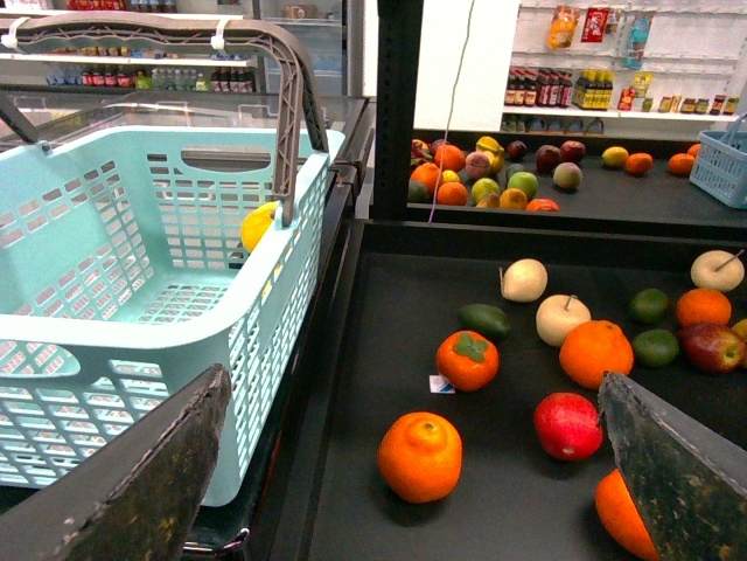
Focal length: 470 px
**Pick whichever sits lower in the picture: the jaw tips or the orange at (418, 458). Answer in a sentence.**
In the picture, the orange at (418, 458) appears lower than the jaw tips.

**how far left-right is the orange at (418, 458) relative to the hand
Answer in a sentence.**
I need to move sideways to line up with the orange at (418, 458), and the move is 1.5 inches right.

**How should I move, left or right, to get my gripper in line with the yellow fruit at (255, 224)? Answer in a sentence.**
Relative to the gripper, the yellow fruit at (255, 224) is on the left.

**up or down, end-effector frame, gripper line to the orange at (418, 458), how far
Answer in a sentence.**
The up/down move of the end effector in its own frame that lines it up with the orange at (418, 458) is 12.6 inches down.

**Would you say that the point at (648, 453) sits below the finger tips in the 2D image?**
Yes.

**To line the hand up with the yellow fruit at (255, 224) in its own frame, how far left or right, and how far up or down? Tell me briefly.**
The gripper should go 5.3 inches left and 4.9 inches down.

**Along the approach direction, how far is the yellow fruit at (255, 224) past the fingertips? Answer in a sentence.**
The approach-axis offset between the TCP and the yellow fruit at (255, 224) is 15.4 inches.

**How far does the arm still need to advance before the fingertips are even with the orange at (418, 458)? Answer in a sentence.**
The axial distance from the jaws to the orange at (418, 458) is 9.6 inches.

